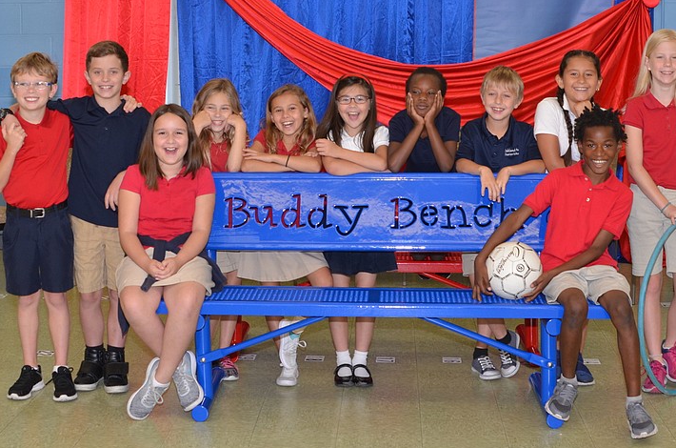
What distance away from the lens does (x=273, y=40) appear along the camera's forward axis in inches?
274

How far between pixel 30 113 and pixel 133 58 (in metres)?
3.06

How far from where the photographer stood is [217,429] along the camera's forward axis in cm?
379

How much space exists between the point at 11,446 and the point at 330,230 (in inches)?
60.5

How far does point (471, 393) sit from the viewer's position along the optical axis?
167 inches

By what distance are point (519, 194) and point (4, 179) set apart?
2097 mm

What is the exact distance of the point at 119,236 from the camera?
402 cm

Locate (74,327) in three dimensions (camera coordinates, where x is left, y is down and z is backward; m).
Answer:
(1.41, 0.55, -5.34)

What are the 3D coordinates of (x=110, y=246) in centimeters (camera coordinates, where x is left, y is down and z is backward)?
(95, 9, -418)

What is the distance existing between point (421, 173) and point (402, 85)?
285cm

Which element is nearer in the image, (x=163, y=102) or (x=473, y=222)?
(x=473, y=222)

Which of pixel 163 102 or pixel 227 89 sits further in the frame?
pixel 163 102

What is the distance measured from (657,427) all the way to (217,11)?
4458 mm

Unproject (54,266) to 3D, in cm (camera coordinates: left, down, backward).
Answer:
(116, 17, -407)

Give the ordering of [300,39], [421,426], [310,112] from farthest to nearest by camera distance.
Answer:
[300,39]
[310,112]
[421,426]

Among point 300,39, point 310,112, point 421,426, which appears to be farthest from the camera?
point 300,39

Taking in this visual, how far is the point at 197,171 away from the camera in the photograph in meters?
3.96

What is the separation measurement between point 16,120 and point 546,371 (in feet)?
7.56

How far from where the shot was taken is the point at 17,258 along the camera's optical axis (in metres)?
4.02

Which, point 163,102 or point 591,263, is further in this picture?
point 163,102

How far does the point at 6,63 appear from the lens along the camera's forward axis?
7564mm

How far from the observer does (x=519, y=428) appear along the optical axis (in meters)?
3.80

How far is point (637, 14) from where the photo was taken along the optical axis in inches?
271
